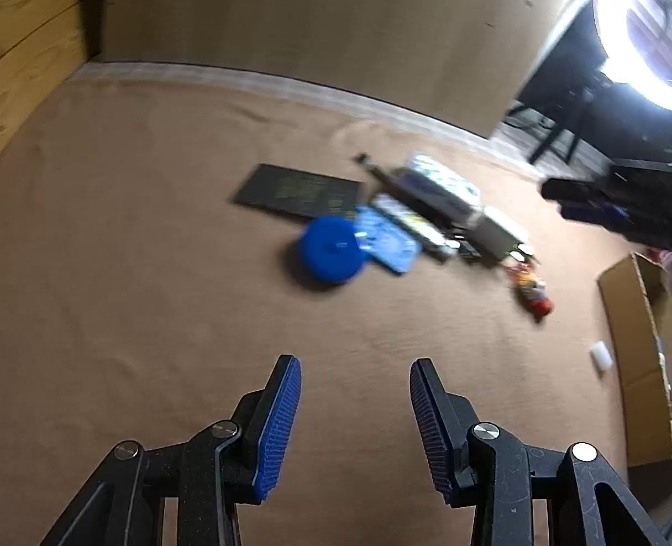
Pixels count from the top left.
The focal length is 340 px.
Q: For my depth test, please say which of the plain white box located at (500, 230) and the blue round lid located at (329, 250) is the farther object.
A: the plain white box
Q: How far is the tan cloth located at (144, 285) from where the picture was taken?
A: approx. 20.2 cm
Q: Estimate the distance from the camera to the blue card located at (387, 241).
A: approx. 26.7 cm
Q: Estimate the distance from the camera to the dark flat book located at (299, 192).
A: approx. 26.8 cm
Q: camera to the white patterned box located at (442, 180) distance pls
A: approx. 27.8 cm
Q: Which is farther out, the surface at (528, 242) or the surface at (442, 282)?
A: the surface at (528, 242)
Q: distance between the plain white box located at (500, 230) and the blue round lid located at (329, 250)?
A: approx. 15.9 cm
